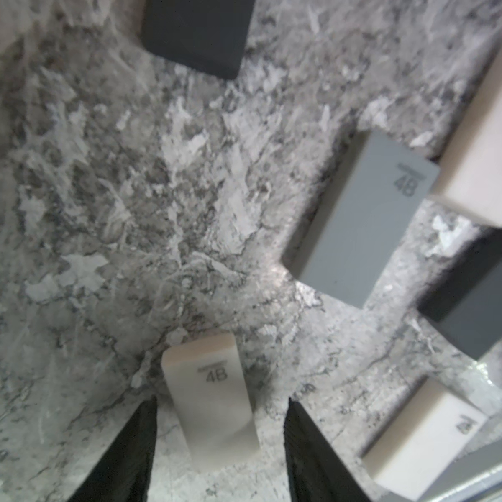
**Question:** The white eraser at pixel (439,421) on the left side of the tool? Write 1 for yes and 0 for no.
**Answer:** 0

